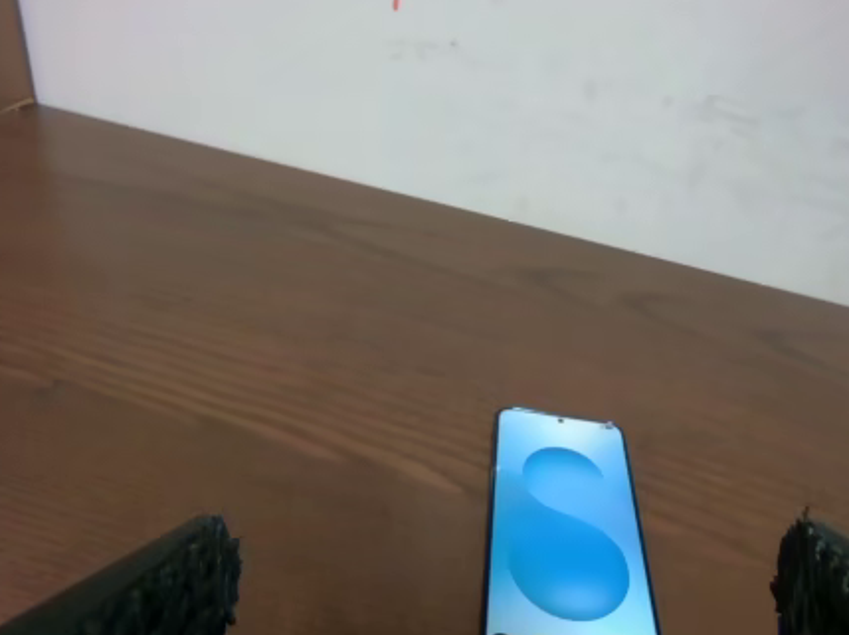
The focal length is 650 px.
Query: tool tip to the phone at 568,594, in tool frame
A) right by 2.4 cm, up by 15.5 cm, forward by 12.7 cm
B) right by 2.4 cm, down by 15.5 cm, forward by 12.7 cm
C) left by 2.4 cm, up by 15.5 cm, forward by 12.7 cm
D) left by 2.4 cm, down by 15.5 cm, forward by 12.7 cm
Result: B
